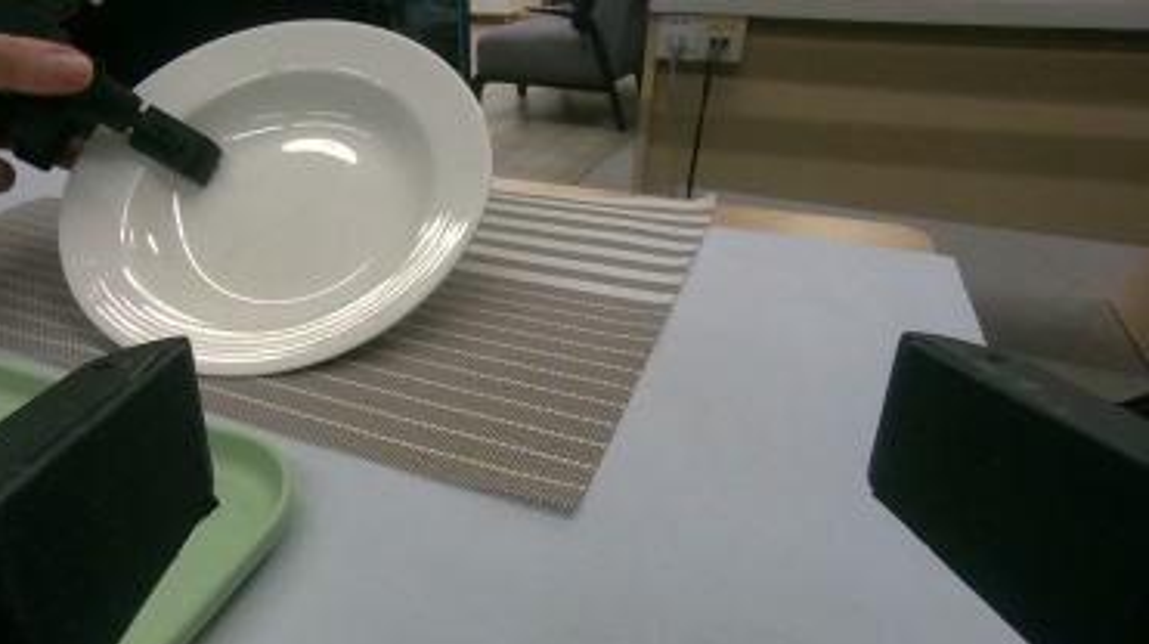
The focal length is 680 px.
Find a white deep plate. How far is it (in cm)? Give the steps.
Pixel: (270, 264)
Opposite edges: (71, 288), (479, 107)
Span in the image = sqrt((479 - 71)^2 + (288 - 107)^2) = 446 px
Real span: about 21.0 cm
Depth = focal length * real span / span in the image = 680 * 21.0 / 446 = 32.0 cm
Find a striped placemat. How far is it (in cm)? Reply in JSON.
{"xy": [481, 397], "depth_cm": 26.8}
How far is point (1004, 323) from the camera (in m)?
1.70
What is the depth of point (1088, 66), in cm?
116.1
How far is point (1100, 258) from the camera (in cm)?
198.1
